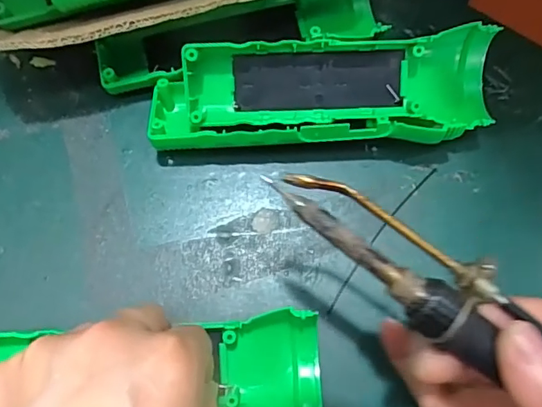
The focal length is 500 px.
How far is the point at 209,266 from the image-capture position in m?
0.267

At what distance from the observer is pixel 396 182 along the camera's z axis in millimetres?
282

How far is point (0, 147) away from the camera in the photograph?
28.4 cm

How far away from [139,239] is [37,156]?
0.253ft

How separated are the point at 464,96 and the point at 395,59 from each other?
0.046 meters

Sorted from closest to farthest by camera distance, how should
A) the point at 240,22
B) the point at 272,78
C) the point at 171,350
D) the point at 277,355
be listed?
the point at 171,350 < the point at 277,355 < the point at 272,78 < the point at 240,22

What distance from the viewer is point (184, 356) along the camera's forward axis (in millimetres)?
168

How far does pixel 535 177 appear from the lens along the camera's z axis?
0.287 meters

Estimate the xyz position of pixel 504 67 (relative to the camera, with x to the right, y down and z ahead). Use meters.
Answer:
(0.143, -0.084, 0.303)

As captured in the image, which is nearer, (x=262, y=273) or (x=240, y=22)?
(x=262, y=273)

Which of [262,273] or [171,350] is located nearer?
[171,350]

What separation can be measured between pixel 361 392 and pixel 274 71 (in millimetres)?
174

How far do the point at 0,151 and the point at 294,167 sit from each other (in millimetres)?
167

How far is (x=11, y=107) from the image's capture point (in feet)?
0.958

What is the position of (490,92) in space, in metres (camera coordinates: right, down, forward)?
(0.133, -0.067, 0.300)

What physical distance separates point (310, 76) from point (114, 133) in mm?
117

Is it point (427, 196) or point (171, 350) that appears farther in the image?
point (427, 196)

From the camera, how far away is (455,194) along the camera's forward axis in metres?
0.281

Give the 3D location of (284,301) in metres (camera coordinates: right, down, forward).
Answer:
(0.007, 0.051, 0.262)

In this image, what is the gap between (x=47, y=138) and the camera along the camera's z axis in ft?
0.938

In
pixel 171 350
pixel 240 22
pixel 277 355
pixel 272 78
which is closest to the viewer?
pixel 171 350

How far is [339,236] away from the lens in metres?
0.179

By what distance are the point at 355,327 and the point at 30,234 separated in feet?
0.593
